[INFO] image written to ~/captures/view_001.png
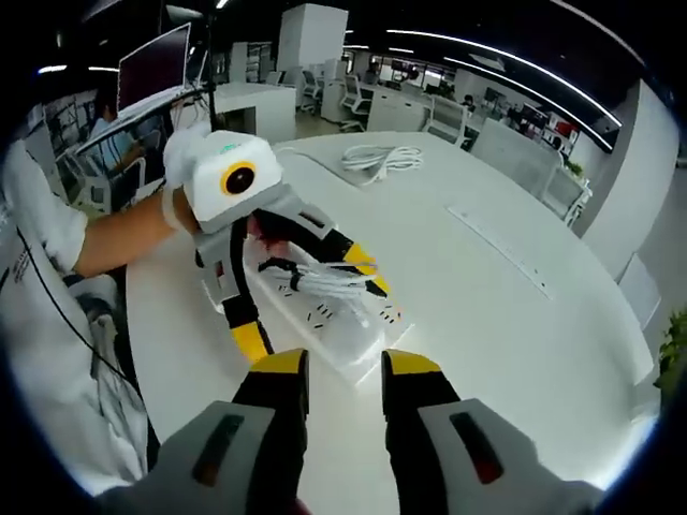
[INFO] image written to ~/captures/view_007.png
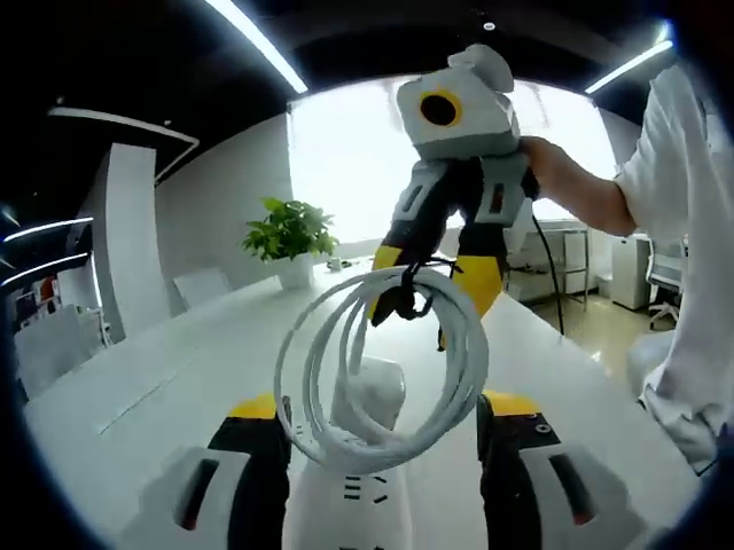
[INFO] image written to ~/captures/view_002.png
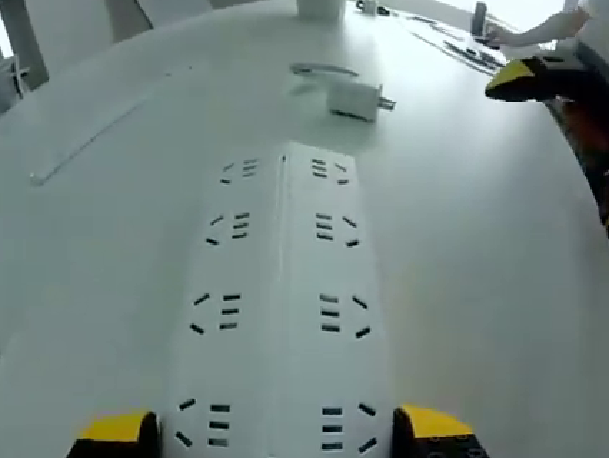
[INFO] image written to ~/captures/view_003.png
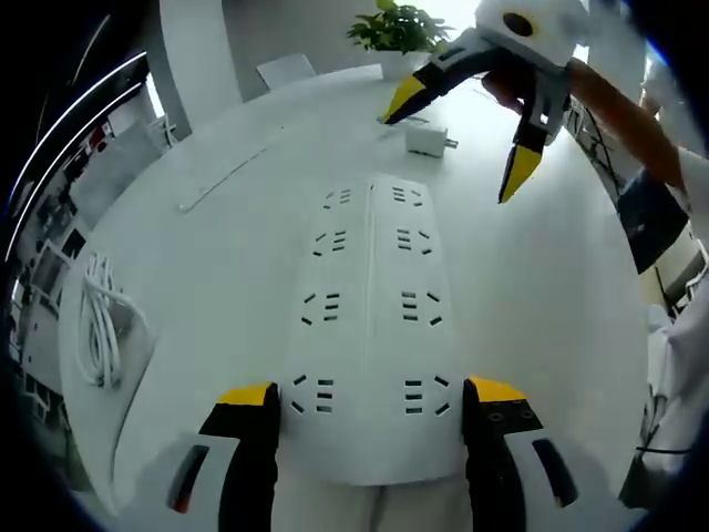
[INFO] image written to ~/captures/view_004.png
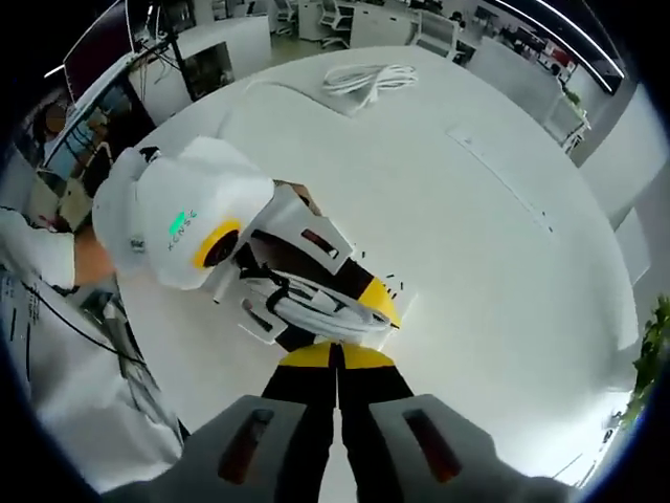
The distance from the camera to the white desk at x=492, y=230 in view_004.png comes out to ten inches.
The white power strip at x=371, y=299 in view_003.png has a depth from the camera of five inches.
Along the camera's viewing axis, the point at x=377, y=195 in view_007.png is eighty-eight inches out.
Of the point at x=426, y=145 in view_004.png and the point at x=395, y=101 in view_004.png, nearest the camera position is the point at x=426, y=145 in view_004.png.
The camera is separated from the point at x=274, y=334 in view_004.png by six inches.
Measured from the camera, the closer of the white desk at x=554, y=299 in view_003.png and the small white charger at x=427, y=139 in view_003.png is the white desk.
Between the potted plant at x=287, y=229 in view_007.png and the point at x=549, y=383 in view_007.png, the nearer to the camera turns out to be the point at x=549, y=383 in view_007.png.
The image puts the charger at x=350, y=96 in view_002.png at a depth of eleven inches.
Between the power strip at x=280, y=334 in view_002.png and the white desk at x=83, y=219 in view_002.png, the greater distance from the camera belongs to the white desk.
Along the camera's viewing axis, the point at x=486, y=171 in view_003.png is nine inches out.
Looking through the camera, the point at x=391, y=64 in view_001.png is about one hundred forty-five inches away.
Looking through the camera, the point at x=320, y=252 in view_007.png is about thirty-six inches away.
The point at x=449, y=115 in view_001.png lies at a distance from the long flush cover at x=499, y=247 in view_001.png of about eighty-eight inches.
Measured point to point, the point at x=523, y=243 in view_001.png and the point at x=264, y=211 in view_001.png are twenty-one inches apart.
